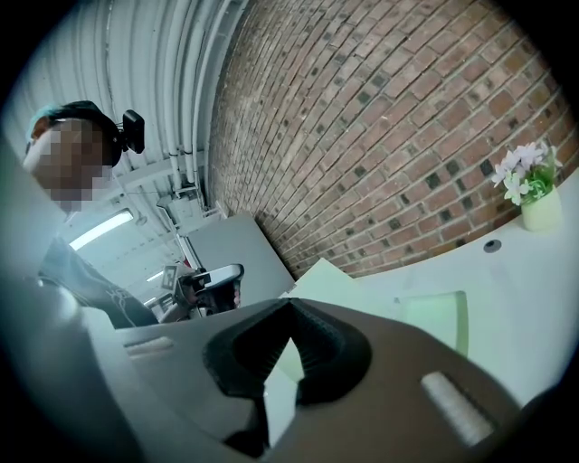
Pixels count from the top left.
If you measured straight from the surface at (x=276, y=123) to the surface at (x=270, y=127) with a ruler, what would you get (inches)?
Around 1.9 in, point to point.
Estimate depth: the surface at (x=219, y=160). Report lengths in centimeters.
Depth: 126.3 cm.
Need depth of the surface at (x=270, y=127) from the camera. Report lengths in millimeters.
Estimated at 642 mm.
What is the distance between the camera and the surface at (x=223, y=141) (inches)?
41.3 in from the camera.
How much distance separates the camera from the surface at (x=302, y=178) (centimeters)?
65.6 cm.
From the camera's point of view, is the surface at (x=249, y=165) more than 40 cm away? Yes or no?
Yes.
